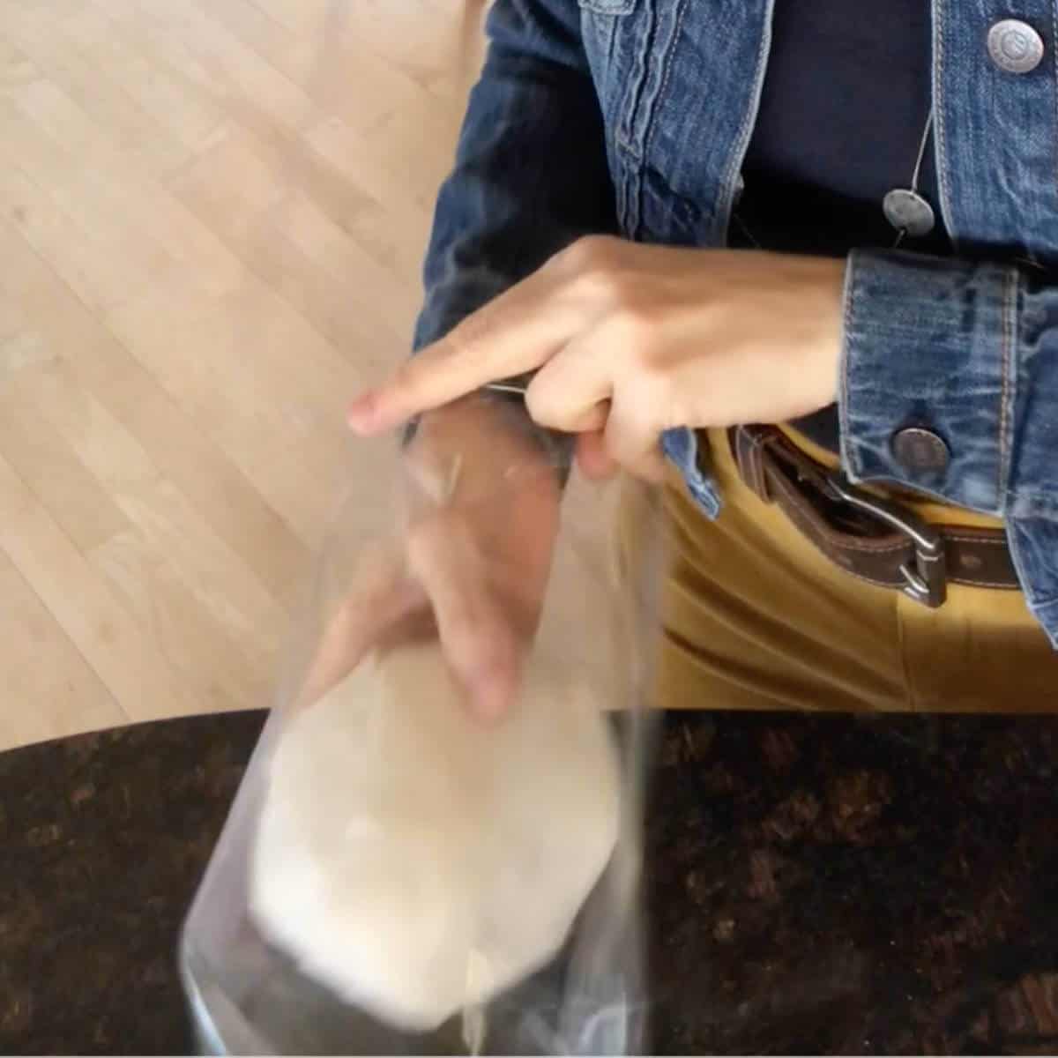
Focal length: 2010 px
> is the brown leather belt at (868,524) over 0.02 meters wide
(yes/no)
Yes.
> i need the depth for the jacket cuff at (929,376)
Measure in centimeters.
74.5
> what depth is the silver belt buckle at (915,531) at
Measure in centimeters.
79.9
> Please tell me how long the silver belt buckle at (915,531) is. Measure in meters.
0.066
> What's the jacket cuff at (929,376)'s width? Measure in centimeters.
6.5
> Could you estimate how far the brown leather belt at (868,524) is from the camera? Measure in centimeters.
82.2
